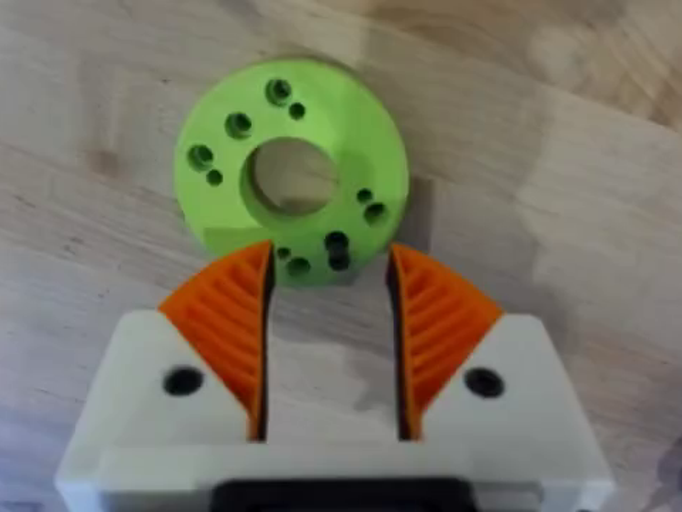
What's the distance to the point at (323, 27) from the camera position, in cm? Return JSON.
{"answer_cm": 19.2}

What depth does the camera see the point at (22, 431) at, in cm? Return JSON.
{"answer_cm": 28.3}

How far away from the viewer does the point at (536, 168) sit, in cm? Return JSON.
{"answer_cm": 21.4}

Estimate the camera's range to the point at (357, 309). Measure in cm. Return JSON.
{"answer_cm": 24.3}

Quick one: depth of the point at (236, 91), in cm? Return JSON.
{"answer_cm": 18.4}

